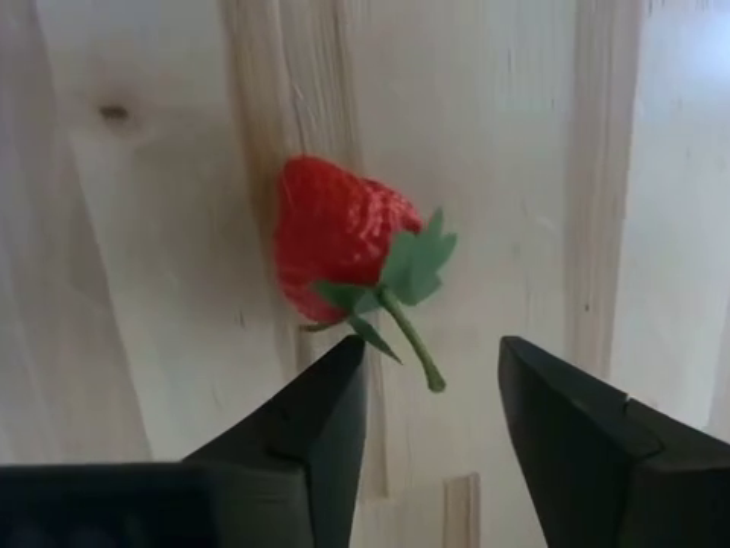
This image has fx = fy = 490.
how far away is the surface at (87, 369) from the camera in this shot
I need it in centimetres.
11.5 cm.

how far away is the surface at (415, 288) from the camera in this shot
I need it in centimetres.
11.9 cm.

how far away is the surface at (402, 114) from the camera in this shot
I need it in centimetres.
11.4 cm.

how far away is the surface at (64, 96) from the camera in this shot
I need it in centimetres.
9.9 cm.

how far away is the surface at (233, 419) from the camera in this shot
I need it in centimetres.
12.6 cm.

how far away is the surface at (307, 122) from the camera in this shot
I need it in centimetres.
11.0 cm.

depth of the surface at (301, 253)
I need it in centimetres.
10.7 cm.

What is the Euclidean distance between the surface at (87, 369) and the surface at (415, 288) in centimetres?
7.7 cm.

